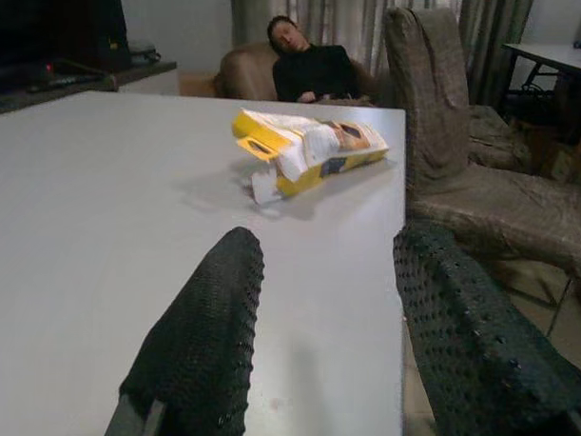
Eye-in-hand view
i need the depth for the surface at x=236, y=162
488mm
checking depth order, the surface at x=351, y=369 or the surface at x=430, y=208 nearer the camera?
the surface at x=351, y=369
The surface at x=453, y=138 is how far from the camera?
1160mm
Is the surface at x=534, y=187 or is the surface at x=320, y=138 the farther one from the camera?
the surface at x=534, y=187
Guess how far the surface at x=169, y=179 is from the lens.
442mm
